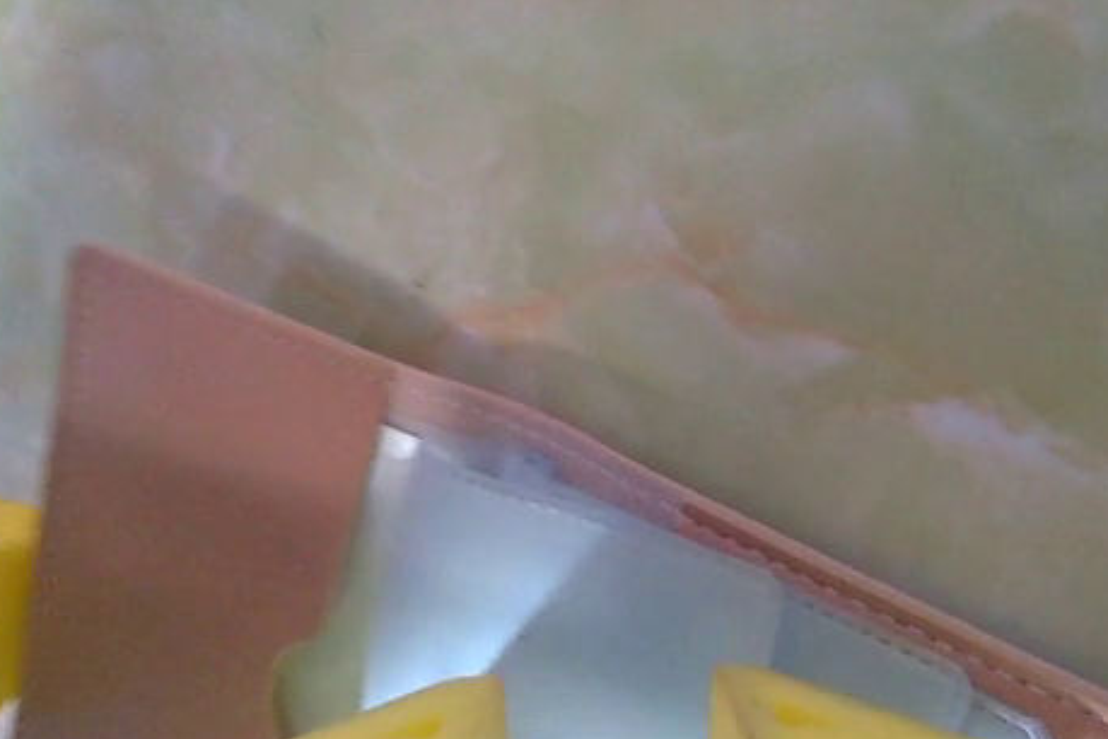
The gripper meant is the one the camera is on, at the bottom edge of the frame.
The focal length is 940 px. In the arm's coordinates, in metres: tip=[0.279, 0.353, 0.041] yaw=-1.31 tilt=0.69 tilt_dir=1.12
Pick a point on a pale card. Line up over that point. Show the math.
Pale card: at (633, 660)
Going straight down, the gripper lands at: (691, 658)
Error right in the image: about -0.008 m
Error up in the image: about -0.001 m
Image right, in the arm's axes = (cos(yaw), sin(yaw)) = (cos(-1.31), sin(-1.31)) = (0.258, -0.966)
Image up, in the arm's axes = (-sin(yaw), cos(yaw)) = (0.966, 0.258)
Move = error right * image right + error up * image up = -0.008 * (0.258, -0.966) + (-0.001) * (0.966, 0.258) = (-0.003, 0.007) m
Goal = tip + move = (0.279, 0.353) + (-0.003, 0.007) = (0.276, 0.360) m
Distance to move = sqrt((-0.003)^2 + 0.007^2) = 0.008 m
Lined up before the move (within 0.02 m)? 0.008 < 0.02, so yes
